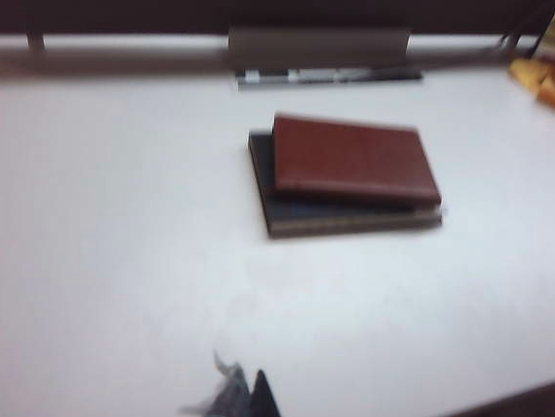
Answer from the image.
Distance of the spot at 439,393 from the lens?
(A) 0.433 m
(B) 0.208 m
(A)
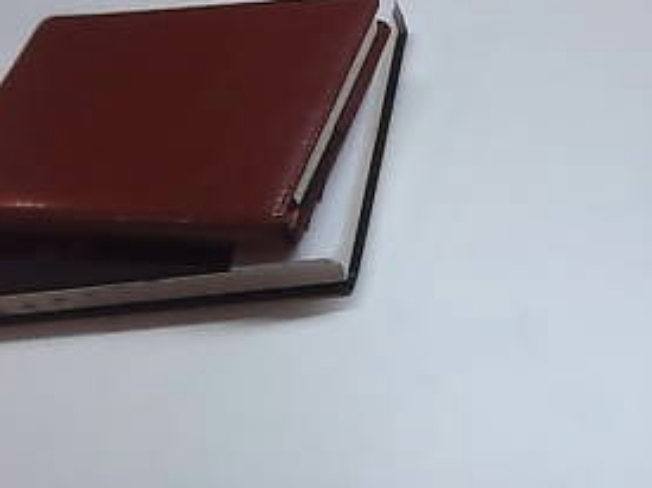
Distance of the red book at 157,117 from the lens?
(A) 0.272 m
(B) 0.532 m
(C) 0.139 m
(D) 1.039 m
(B)
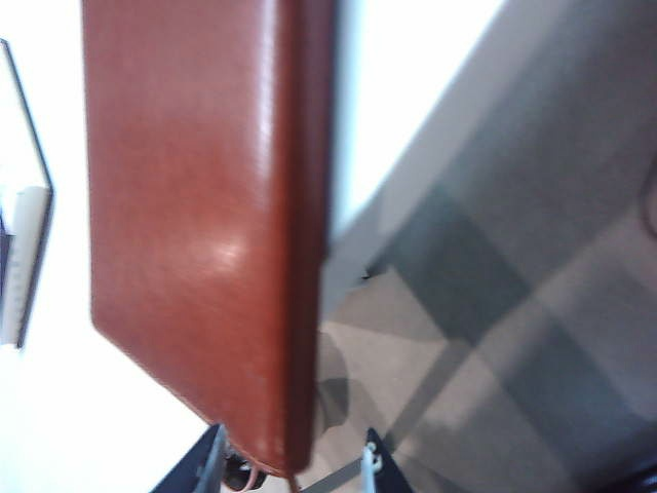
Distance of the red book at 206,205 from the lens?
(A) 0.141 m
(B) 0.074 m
(A)
